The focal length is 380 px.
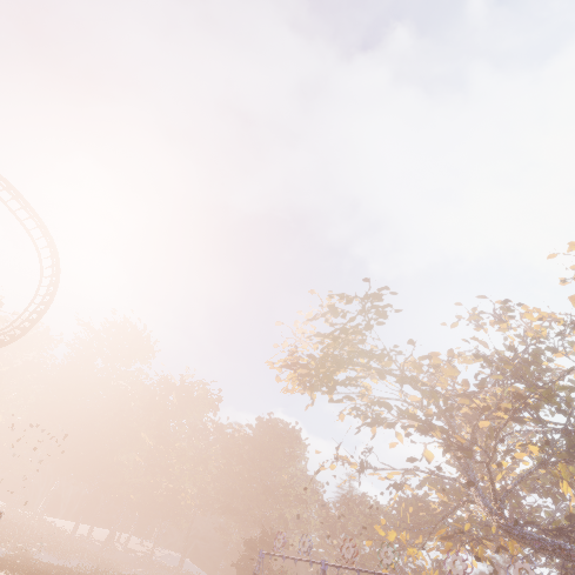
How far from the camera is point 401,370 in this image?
102ft

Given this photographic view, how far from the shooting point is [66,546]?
51.5 metres

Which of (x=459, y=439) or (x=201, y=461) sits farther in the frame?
(x=201, y=461)

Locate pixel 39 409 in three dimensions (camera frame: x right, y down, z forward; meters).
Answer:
(-46.43, 23.04, 65.59)

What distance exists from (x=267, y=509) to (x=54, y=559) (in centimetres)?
3186

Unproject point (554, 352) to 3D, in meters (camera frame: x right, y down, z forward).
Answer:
(19.06, 4.81, 28.85)

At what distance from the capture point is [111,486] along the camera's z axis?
63953 millimetres

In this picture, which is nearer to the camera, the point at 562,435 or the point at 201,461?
the point at 562,435

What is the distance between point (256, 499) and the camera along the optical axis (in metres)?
58.8

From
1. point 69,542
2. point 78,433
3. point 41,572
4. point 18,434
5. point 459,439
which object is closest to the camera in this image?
point 459,439

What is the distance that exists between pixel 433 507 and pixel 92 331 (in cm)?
6672

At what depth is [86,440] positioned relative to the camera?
59.7m

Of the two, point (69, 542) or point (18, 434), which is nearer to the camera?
point (69, 542)

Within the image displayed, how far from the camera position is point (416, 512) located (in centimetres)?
5148

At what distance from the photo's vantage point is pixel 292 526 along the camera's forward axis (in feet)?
196

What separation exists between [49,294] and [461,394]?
32.9 meters

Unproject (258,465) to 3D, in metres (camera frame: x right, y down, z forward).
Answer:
(-5.49, 31.90, 65.80)

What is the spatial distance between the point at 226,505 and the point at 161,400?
26160 mm

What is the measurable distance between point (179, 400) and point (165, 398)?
3.00 metres

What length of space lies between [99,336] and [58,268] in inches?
2019

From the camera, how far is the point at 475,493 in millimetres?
27349

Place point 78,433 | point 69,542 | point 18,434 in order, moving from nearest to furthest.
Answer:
point 69,542, point 18,434, point 78,433

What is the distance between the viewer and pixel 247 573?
4575 cm
